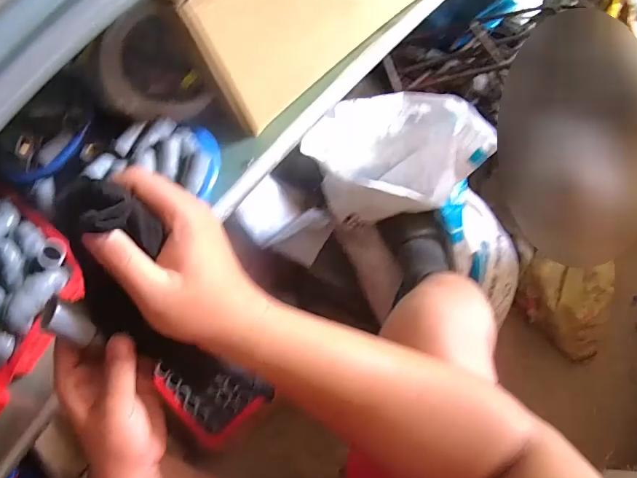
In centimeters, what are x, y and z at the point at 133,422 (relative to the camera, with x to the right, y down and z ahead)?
(-13.1, 13.0, 28.1)

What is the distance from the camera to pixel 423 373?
296 millimetres

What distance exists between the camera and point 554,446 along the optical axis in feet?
0.904

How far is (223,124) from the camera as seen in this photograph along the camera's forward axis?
59.7 centimetres

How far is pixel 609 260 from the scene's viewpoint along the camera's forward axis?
108.4cm

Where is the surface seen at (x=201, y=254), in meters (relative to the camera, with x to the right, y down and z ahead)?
(-0.071, 0.009, 0.266)

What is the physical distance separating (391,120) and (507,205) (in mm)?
493

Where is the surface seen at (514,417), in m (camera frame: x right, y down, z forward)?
(0.149, 0.123, 0.288)

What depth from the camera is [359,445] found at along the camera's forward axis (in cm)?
29.6

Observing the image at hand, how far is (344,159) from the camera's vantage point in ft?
2.565

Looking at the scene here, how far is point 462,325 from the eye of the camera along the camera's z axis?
407 mm

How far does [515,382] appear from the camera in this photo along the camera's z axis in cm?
111.5

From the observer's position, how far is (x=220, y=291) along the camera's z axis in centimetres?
27.4
